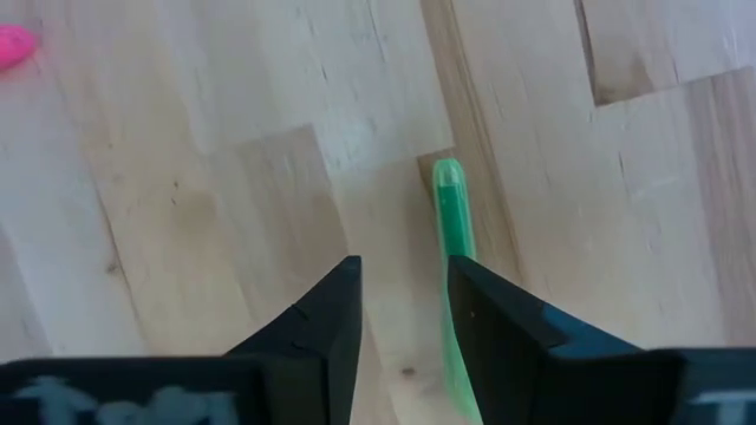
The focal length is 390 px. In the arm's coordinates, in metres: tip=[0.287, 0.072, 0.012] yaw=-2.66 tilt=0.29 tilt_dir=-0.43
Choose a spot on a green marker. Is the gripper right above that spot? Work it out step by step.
Green marker: at (450, 184)
Spot straight below the gripper: (418, 253)
Offset right in the image ≈ 0.009 m
Offset up in the image ≈ 0.024 m
Image right, in the arm's axes = (cos(yaw), sin(yaw)) = (cos(-2.66), sin(-2.66)) = (-0.886, -0.463)
Image up, in the arm's axes = (-sin(yaw), cos(yaw)) = (0.463, -0.886)
Move = offset right × image right + offset up × image up = 0.009 × (-0.886, -0.463) + 0.024 × (0.463, -0.886) = (0.003, -0.025) m
New position = tip + move = (0.287, 0.072) + (0.003, -0.025) = (0.290, 0.047) m
Distance to move = √(0.003² + (-0.025)²) = 0.025 m
Lined up (within 0.02 m)? 0.025 ≥ 0.02, so no
